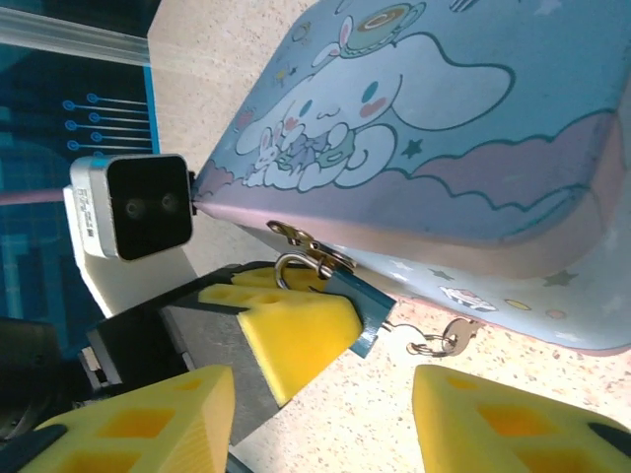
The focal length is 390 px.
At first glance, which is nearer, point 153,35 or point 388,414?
point 388,414

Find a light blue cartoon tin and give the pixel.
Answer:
(434, 118)

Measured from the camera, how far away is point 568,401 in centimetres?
17.9

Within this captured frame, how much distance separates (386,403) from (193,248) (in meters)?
0.407

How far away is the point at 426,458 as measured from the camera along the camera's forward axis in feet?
0.279

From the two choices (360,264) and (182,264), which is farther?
(182,264)

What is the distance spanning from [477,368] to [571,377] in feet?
0.159

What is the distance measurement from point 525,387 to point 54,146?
2.555 feet

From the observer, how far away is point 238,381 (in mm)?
134

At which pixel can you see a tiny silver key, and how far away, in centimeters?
(459, 334), 22.3 centimeters

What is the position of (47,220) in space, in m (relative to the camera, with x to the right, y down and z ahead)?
(-0.460, -0.035, 0.654)

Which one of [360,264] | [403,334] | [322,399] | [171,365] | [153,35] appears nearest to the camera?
[360,264]

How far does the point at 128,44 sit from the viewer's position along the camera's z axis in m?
0.732

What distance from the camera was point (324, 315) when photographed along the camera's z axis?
0.129m

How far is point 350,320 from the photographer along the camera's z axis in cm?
13.1

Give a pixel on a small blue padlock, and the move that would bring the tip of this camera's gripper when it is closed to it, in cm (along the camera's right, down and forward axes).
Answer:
[373, 304], offset (1.8, -1.3, 3.8)

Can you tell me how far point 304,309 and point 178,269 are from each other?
85 millimetres

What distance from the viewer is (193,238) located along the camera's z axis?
58.6 cm

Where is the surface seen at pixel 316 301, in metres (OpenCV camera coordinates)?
(0.000, 0.020, 0.131)

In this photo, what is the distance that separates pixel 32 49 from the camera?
0.665 meters
